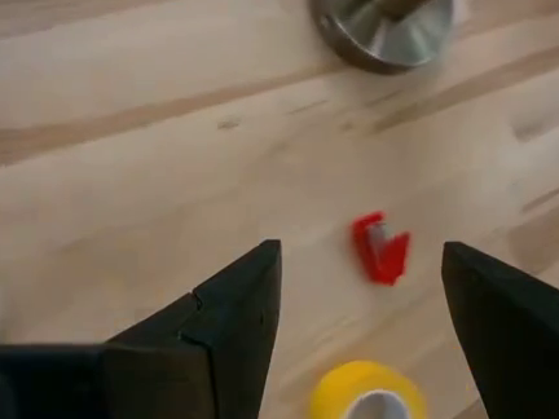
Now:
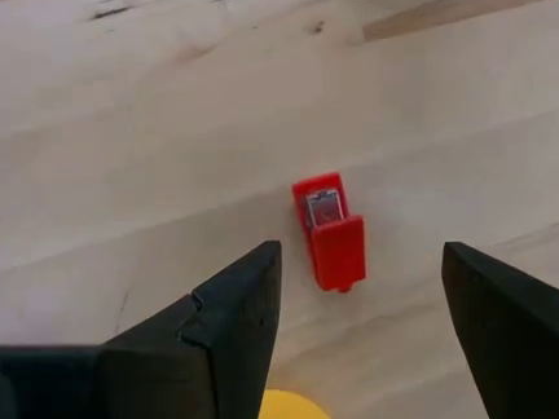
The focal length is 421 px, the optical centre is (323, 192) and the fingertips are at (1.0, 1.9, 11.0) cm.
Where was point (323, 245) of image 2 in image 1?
[381, 256]
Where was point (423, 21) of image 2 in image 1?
[404, 118]
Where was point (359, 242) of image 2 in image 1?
[402, 250]
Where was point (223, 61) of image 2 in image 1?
[299, 151]
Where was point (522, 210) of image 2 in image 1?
[474, 224]
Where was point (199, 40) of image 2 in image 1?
[282, 139]
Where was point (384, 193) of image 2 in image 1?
[401, 222]
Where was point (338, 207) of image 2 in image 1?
[384, 231]
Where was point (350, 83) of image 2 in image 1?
[371, 157]
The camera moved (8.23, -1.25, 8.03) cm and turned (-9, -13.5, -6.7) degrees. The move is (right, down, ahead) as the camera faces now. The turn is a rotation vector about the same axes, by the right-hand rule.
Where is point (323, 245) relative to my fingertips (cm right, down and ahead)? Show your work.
In image 1: (381, 256)
Lens distortion: small
Without the rotation = (381, 256) rotated by (9, 13.5, 6.7) degrees = (481, 204)
Shift in x = 481 - 323 = 158 px
Pixels from centre = 481 - 323 = 158 px
Depth = (focal length × move right - pixels from centre × move ahead) / shift = (421 × 8.23 - 158 × 8.03) / 158 = (3464.83 - 1268.74) / 158 = 2196.09 / 158 = 13.9 cm
Right of the camera = (x - centre x) × depth / focal length = (323 - 323) × 13.9 / 421 = 0.0 cm
Down from the camera = (y - centre y) × depth / focal length = (245 - 192) × 13.9 / 421 = 1.7 cm
Offset = (right, down, depth) - fingertips = (0.0, 1.7, 13.9) - (1.0, 1.9, 11.0) = (-1.0, -0.2, 2.9) cm
Is that point where the fingertips would close? no
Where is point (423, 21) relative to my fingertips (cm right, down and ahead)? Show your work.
In image 1: (404, 118)
Lens distortion: small
Without the rotation = (404, 118) rotated by (9, 13.5, 6.7) degrees = (533, 56)
Shift in x = 533 - 423 = 110 px
Pixels from centre = 533 - 323 = 210 px
Depth = (focal length × move right - pixels from centre × move ahead) / shift = (421 × 8.23 - 210 × 8.03) / 110 = (3464.83 - 1686.3) / 110 = 1778.53 / 110 = 16.2 cm
Right of the camera = (x - centre x) × depth / focal length = (423 - 323) × 16.2 / 421 = 3.8 cm
Down from the camera = (y - centre y) × depth / focal length = (21 - 192) × 16.2 / 421 = -6.6 cm
Offset = (right, down, depth) - fingertips = (3.8, -6.6, 16.2) - (1.0, 1.9, 11.0) = (2.8, -8.5, 5.2) cm
Is that point where the fingertips would close? no
